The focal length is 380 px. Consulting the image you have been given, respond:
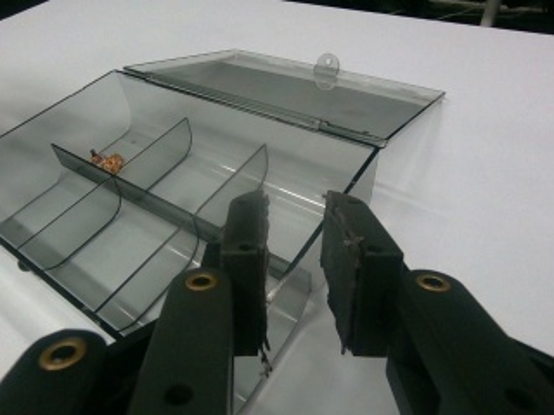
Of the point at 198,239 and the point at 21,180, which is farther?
the point at 21,180

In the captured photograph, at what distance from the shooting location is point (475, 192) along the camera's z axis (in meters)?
0.207

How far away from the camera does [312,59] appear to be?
0.325m

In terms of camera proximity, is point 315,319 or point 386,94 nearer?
point 315,319

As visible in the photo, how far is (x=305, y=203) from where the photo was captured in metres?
0.204

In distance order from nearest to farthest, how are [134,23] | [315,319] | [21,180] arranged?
[315,319], [21,180], [134,23]

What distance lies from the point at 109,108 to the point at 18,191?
0.253 ft

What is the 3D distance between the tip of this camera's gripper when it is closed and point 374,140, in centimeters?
8.0

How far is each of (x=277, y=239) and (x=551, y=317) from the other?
0.389 feet

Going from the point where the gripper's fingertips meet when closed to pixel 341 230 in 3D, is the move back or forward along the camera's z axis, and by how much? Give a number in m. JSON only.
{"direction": "back", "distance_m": 0.026}

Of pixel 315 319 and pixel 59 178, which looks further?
pixel 59 178

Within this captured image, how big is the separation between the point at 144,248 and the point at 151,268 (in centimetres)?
1.5

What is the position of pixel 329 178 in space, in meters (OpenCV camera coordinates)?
(0.027, -0.015, 0.194)

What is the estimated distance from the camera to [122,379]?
62 millimetres

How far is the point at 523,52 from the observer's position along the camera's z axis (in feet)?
1.007

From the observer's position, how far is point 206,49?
1.169 ft

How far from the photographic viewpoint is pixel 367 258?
74 millimetres

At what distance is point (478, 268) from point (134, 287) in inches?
6.27

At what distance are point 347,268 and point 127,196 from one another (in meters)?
0.156

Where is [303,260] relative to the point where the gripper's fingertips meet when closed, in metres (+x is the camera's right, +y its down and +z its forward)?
(0.006, 0.010, 0.017)

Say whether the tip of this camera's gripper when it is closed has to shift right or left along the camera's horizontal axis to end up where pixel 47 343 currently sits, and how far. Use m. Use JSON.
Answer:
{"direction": "left", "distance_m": 0.039}

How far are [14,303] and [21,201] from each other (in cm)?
7.1

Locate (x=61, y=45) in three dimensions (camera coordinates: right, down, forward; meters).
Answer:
(-0.235, -0.176, 0.394)

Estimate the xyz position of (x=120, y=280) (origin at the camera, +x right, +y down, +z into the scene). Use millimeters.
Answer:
(-77, 36, 179)

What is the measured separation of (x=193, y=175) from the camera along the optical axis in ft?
0.745

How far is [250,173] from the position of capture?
198 mm

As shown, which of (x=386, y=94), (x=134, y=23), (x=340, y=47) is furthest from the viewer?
(x=134, y=23)
